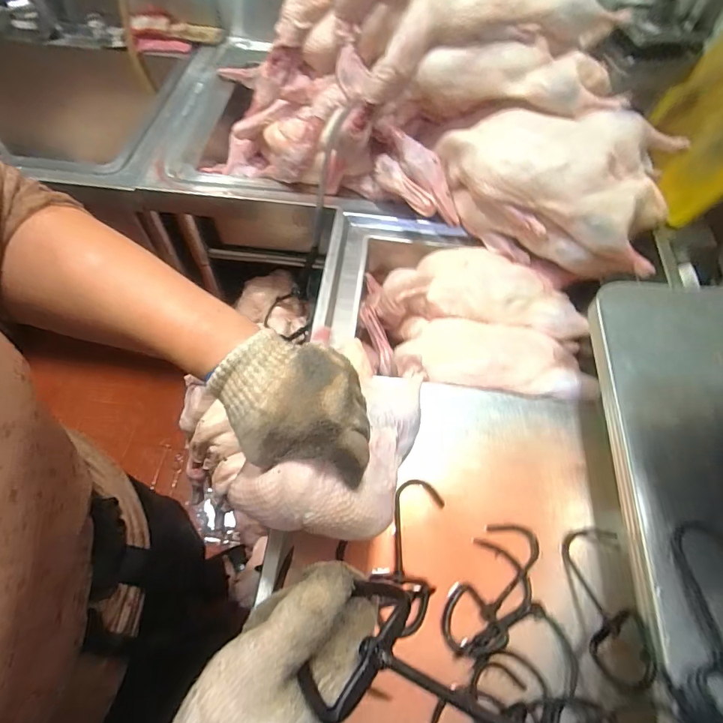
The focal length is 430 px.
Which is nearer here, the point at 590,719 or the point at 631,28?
the point at 590,719

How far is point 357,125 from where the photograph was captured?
2.151ft

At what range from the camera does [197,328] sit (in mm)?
296

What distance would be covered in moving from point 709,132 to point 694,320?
40.6 centimetres

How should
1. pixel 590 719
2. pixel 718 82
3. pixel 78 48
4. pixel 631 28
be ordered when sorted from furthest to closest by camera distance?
pixel 78 48, pixel 718 82, pixel 631 28, pixel 590 719

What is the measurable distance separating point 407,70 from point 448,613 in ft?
2.308

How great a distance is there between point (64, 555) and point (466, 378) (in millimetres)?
461

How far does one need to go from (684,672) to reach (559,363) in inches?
13.92

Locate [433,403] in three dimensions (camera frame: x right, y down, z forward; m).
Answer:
(0.095, 0.055, 0.560)

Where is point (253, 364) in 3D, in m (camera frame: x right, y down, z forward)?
(-0.073, 0.002, 0.290)

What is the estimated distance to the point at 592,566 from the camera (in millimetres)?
465

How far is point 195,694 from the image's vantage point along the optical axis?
0.201 m

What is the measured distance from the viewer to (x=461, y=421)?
0.552 m

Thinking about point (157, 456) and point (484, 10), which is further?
point (157, 456)

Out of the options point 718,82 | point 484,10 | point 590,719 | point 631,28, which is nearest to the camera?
point 590,719

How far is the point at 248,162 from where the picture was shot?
821 mm

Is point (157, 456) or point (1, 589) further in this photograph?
point (157, 456)

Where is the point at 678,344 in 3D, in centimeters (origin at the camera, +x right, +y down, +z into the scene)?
(37.4, -2.0, 50.1)

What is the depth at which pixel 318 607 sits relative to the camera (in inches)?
8.35

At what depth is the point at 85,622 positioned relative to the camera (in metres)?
0.299

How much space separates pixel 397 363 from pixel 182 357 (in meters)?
0.370

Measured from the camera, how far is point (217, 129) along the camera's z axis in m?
0.962

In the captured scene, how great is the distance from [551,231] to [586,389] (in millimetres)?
235
